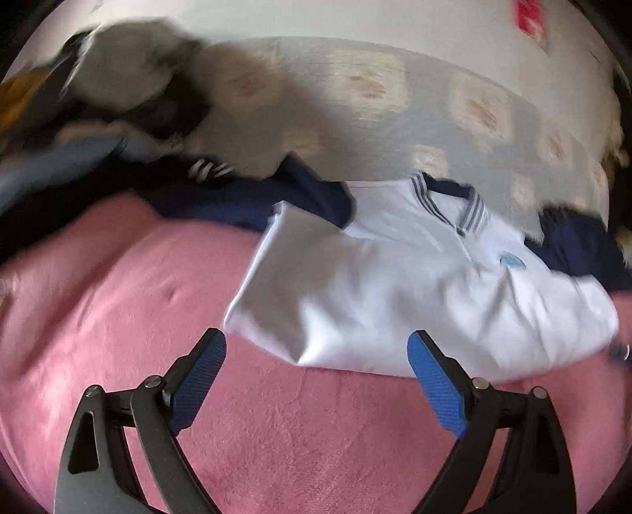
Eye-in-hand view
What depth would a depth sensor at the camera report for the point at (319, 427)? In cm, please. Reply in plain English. 12.8 cm from the camera.
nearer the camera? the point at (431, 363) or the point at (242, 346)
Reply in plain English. Looks like the point at (431, 363).
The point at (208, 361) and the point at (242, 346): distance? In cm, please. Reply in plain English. Roughly 8.0 cm.
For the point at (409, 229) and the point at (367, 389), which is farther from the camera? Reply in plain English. The point at (409, 229) is further.
